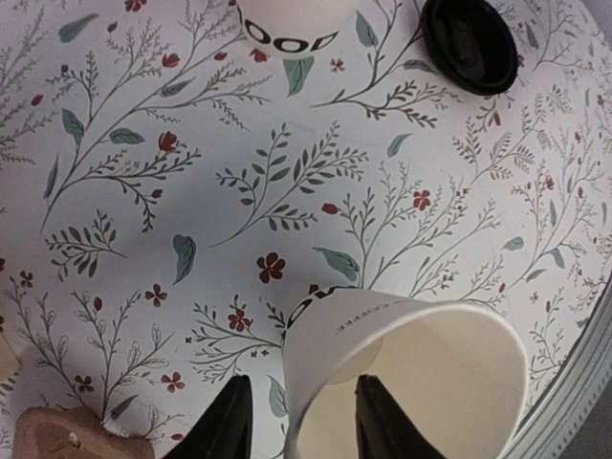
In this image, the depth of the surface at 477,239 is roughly 210 millimetres.
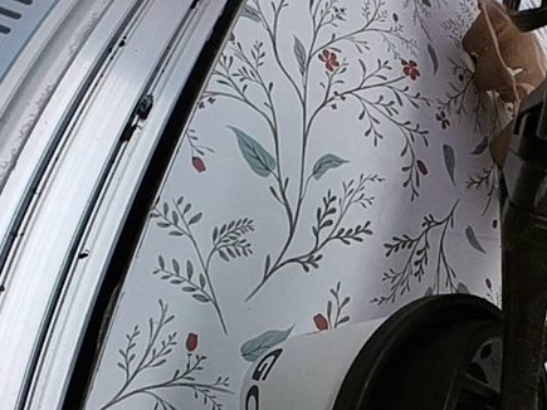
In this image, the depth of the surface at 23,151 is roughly 177 millimetres.
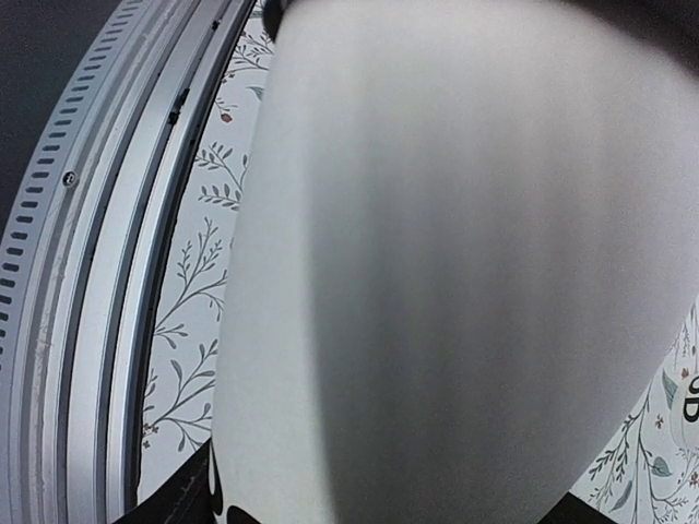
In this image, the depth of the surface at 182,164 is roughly 207 millimetres.
